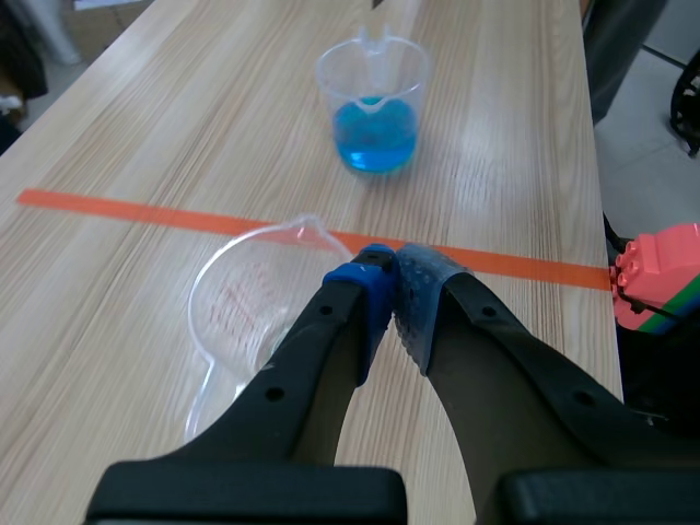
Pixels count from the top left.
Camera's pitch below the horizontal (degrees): 54 deg
